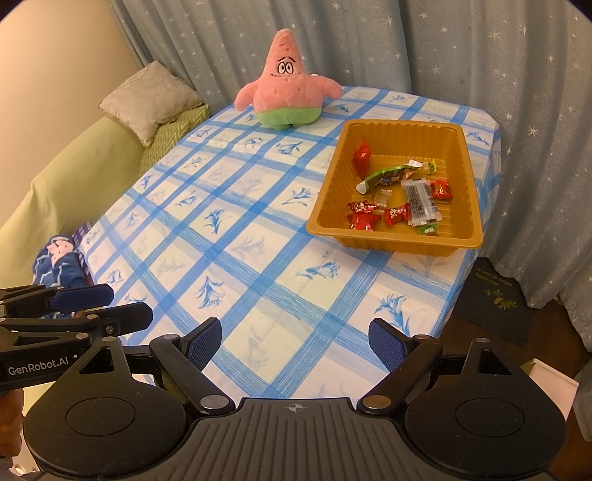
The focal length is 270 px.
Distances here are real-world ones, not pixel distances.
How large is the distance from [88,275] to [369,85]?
1249 mm

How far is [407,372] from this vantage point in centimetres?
7.0

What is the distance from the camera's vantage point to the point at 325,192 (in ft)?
1.215

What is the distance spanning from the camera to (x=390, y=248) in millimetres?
354

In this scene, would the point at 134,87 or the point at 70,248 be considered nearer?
the point at 70,248

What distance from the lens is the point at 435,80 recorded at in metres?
0.612

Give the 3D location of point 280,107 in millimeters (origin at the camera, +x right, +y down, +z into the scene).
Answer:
(-31, -330, 555)

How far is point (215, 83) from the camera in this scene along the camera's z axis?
1.189 metres

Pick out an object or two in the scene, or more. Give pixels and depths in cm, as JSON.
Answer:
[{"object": "golden-brown plastic tray", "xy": [392, 241], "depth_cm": 29.8}, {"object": "snacks", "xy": [421, 203], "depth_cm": 36.5}]

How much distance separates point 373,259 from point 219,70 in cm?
117.8

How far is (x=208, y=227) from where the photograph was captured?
49.0 centimetres

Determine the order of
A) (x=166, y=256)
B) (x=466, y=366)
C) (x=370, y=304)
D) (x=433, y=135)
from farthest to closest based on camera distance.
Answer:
1. (x=166, y=256)
2. (x=433, y=135)
3. (x=370, y=304)
4. (x=466, y=366)

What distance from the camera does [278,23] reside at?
2.297ft

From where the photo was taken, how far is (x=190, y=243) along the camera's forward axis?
0.479 meters

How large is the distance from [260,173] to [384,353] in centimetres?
49.8

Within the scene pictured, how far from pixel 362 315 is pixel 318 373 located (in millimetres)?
87

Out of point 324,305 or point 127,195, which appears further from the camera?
point 127,195

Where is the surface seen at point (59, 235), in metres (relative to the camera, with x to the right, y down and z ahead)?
(-1.233, -0.109, 1.061)
